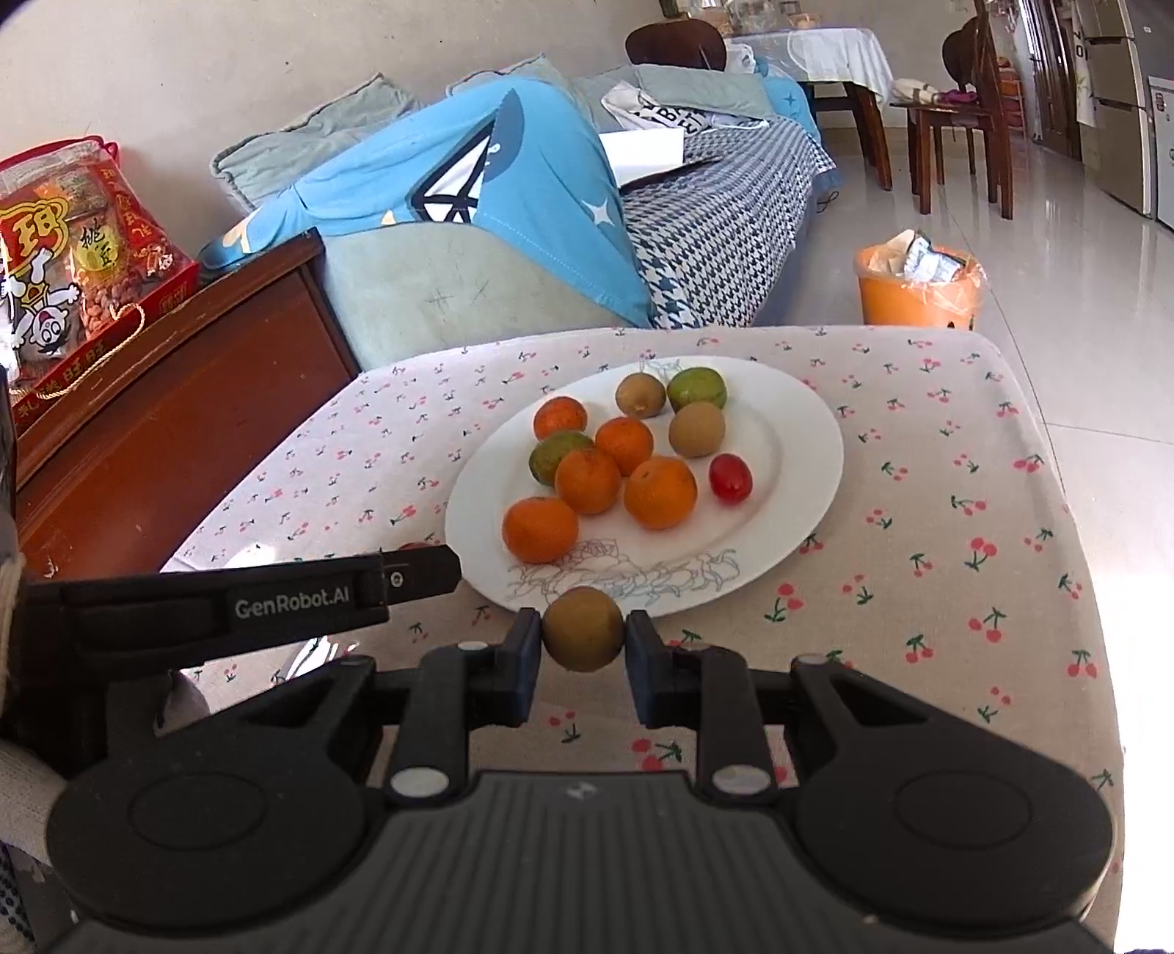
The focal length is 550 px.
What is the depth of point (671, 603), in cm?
19.8
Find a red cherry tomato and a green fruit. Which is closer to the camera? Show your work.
Red cherry tomato: at (731, 481), depth ~ 23.5 cm
Green fruit: at (690, 385), depth ~ 28.9 cm
Compare the depths: 23.5 < 28.9
Answer: red cherry tomato
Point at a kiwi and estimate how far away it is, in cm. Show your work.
Pixel: (585, 621)
Endpoints: (550, 655), (617, 605)
Size in the image = sqrt((617 - 550)**2 + (655 - 605)**2) = 84 px
Physical size ~ 2.0 cm
Distance from the camera = focal length * physical size / size in the image = 550 * 2.0 / 84 = 13.1 cm
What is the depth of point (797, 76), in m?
1.625
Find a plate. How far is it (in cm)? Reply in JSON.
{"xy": [780, 428], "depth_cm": 26.7}
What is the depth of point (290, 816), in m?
0.046
